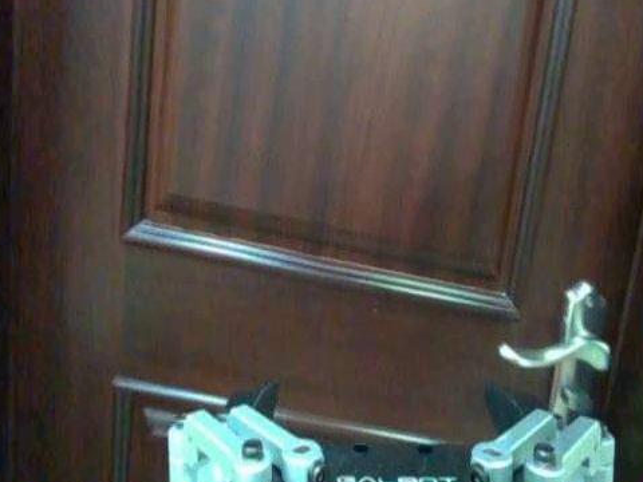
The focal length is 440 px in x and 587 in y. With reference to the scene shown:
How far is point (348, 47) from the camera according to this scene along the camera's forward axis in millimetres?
471

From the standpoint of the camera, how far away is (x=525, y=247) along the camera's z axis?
1.551ft

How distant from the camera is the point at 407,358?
1.626 feet

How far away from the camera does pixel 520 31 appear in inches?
17.67

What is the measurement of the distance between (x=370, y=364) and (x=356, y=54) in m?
0.260

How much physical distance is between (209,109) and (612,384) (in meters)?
0.505

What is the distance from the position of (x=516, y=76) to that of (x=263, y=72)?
0.897ft

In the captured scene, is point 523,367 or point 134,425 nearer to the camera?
point 523,367

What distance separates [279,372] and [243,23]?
29.3cm

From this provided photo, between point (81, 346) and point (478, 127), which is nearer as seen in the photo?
point (478, 127)

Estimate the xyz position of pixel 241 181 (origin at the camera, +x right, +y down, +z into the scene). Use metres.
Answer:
(-0.087, -0.050, 0.497)

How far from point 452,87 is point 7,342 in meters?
0.534

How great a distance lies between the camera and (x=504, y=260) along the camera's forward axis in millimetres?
478

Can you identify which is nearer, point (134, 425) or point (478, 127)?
point (478, 127)

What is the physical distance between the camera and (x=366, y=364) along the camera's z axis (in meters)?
0.501

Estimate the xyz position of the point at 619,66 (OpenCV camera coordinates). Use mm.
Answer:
(318, -140, 439)

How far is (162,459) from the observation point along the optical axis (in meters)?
0.538

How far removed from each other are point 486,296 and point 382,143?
0.575 feet

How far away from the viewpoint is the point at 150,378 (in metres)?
0.527

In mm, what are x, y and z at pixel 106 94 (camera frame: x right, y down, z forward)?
(-228, -118, 492)

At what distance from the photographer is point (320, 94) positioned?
47.9 cm
